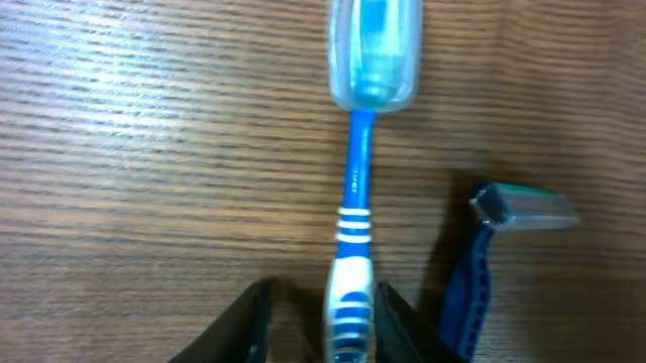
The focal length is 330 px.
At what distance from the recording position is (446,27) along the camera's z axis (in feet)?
0.31

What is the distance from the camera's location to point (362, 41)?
0.07 metres

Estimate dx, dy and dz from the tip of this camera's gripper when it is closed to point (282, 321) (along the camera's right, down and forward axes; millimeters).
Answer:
(-12, 9, 6)

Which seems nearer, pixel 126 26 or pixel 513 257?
pixel 126 26

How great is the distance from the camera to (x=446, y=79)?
0.10 meters

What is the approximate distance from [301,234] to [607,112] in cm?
10.4

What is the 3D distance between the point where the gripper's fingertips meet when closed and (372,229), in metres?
0.03

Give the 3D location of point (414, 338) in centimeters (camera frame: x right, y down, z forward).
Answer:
(1.7, 3.0, 6.2)

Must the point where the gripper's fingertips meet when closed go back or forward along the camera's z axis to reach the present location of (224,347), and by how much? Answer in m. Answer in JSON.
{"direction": "back", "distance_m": 0.036}

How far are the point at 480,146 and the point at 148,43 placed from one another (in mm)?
99

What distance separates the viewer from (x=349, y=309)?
87mm

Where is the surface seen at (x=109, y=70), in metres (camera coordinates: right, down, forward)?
(-0.057, -0.030, 0.085)

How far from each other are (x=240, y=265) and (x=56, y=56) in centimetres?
7.4

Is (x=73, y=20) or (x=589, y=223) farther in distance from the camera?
(x=589, y=223)

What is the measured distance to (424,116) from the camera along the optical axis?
0.316 ft

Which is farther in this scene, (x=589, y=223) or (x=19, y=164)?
(x=589, y=223)

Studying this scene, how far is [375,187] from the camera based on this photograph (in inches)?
3.86

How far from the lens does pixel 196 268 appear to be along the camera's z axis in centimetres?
9.6

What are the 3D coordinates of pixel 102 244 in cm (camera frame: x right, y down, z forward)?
(-6.3, 1.8, 9.2)

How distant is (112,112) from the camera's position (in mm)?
87

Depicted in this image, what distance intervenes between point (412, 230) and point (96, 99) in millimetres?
96

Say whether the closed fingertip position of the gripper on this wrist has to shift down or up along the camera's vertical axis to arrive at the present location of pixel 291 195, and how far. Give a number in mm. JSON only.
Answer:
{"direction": "up", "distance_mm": 30}

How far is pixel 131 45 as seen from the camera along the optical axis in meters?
0.09

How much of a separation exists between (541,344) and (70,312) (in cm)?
15.2

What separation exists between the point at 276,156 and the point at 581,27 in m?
0.10
